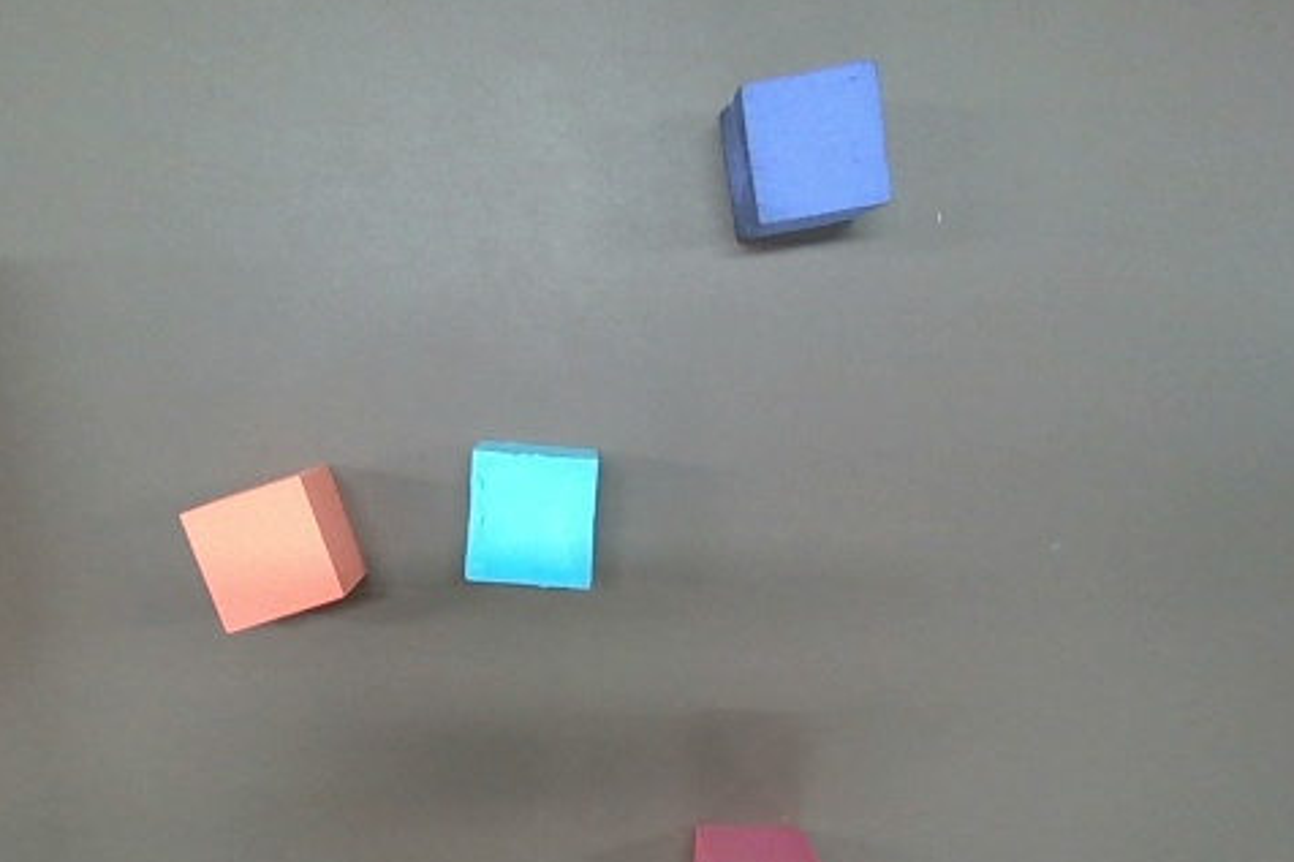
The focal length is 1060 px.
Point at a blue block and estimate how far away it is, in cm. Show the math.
Position in the image: (806, 134)
Opposite edges: (728, 163), (883, 138)
Size in pixels = sqrt((883 - 728)^2 + (163 - 138)^2) = 157 px
Physical size ≈ 6.8 cm
Depth = focal length * physical size / size in pixels = 1060 * 6.8 / 157 = 45.9 cm
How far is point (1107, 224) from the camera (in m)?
0.514
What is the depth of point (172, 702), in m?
0.565
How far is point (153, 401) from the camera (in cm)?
52.9
